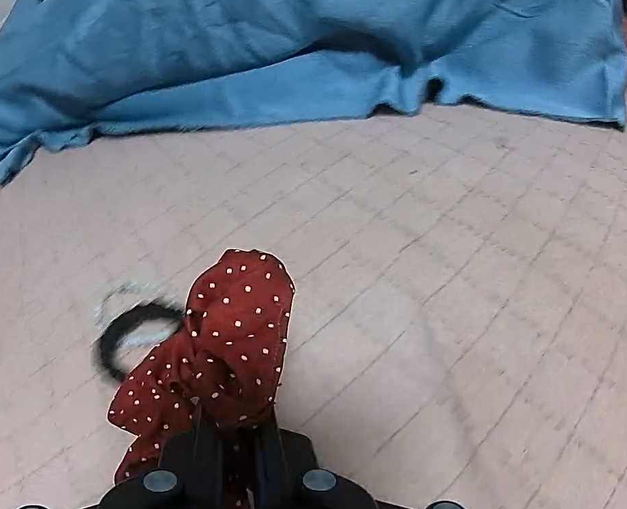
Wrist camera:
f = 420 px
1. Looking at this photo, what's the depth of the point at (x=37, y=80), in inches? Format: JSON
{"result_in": 17.6}
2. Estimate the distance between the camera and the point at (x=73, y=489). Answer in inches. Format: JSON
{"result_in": 6.2}
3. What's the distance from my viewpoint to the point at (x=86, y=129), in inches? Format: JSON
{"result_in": 19.8}
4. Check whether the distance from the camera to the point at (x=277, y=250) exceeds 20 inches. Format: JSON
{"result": false}
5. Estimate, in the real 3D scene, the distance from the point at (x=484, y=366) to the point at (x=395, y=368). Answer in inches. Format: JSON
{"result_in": 1.8}
